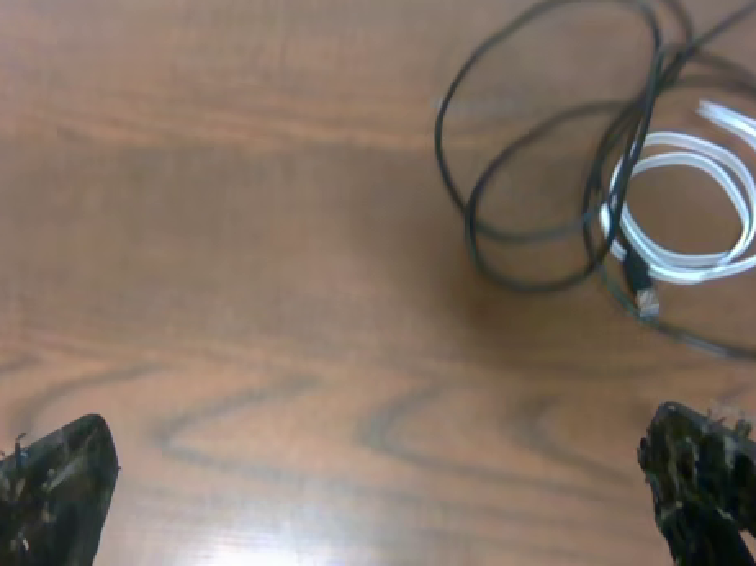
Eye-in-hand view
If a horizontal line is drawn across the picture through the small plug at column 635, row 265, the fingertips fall below it.
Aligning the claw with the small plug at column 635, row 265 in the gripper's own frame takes 18.2 centimeters right and 7.7 centimeters down.
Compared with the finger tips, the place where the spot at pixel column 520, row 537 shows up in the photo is lower.
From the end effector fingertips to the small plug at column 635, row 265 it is 32.7 centimeters.
